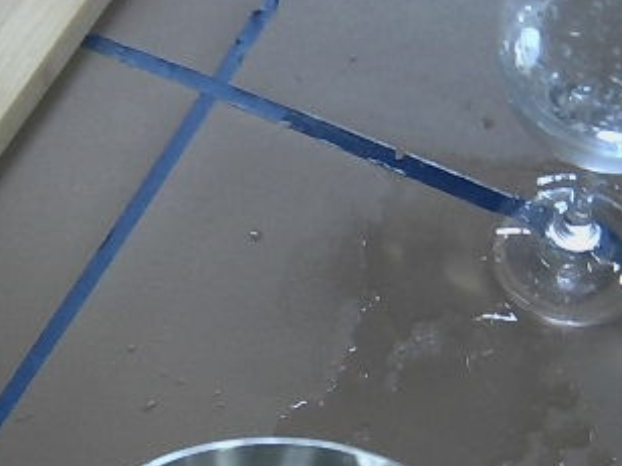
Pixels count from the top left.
From the camera's point of view, is the spot at pixel x=404, y=126 more than 100 cm away?

No.

i need the depth for the spot at pixel x=223, y=261
(in centimeters) No need to be exact. Leave out the unit.

45

how far between the spot at pixel x=431, y=170 and the spot at pixel x=223, y=261
(in centimeters) No need to be exact. Leave out the unit.

11

Length of the straight line joining the spot at pixel x=322, y=458 and the spot at pixel x=65, y=166 (centimeters)? No need to be exact. Leave out the unit.

32

depth of the spot at pixel x=322, y=458
(in centimeters) No need to be exact. Leave out the unit.

20

Camera distance of the spot at pixel x=65, y=166 (centimeters)? No need to be exact. Leave out the unit.

48

